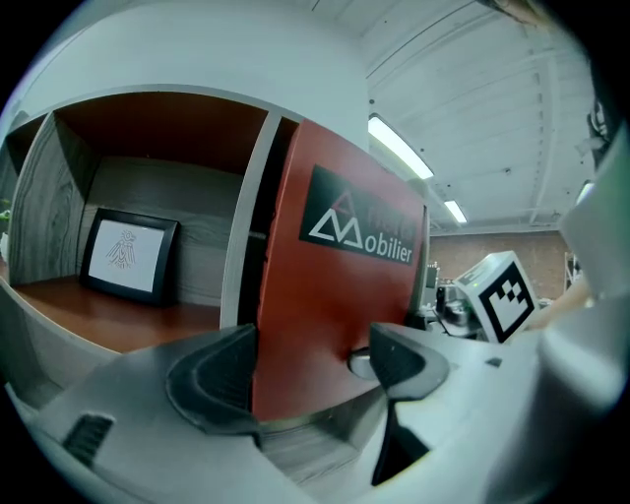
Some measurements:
Give me the range from the camera to the spot at (186, 230). I need it in centimetres.
17.8
The spot at (391, 222) is how far from the spot at (360, 247)? I need it in centimetres.
5.3
Find the depth of the spot at (345, 290). I need it in centimetres.
12.1
What distance separates the spot at (360, 247) from the camera? I need it in centimetres.
12.7
Is the spot at (367, 290) at less than 9 cm from the camera?
no
Pick the farther one: the spot at (391, 222) or the spot at (343, 211).
spot at (391, 222)
